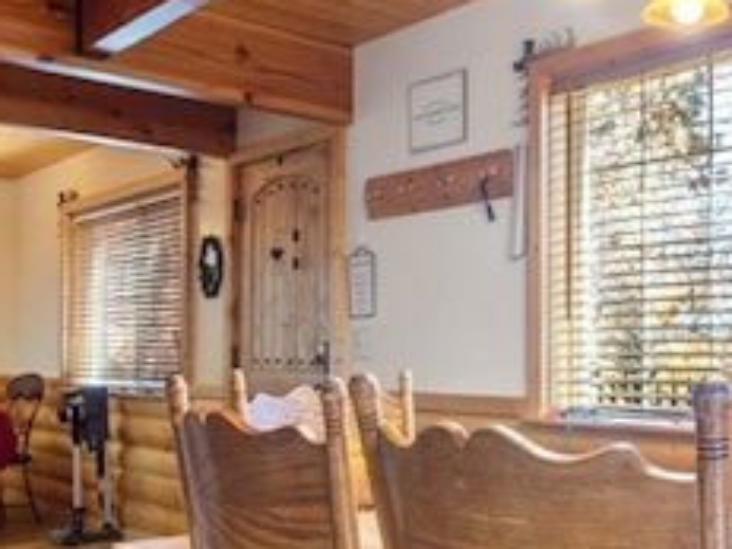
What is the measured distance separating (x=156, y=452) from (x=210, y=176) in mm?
1591

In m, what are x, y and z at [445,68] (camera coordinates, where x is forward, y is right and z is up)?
(3.87, 0.33, 0.79)

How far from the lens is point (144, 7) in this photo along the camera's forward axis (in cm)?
332

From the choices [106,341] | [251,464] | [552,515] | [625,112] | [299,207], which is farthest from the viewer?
[106,341]

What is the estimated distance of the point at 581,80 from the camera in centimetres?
331

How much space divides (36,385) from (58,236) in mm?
1262

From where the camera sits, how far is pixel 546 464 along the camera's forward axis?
2.83 ft

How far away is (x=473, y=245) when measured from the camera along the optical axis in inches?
144

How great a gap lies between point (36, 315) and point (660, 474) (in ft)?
25.9

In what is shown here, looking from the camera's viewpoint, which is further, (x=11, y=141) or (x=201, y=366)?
(x=11, y=141)

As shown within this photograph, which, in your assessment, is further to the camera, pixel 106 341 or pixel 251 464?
pixel 106 341

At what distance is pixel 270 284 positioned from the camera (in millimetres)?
4986

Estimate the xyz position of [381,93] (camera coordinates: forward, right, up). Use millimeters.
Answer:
(4199, 96, 738)

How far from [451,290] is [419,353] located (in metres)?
0.31

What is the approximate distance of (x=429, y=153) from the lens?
155 inches

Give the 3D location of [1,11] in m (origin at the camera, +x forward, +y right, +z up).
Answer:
(3.71, -1.16, 0.86)

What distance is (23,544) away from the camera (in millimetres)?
6199

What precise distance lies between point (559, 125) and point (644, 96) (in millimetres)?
354

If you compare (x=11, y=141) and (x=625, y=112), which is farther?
(x=11, y=141)

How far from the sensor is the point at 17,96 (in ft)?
16.3

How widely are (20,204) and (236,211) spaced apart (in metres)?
3.84

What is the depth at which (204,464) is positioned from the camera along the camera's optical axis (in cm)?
143

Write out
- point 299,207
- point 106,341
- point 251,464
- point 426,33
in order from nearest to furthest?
point 251,464 → point 426,33 → point 299,207 → point 106,341
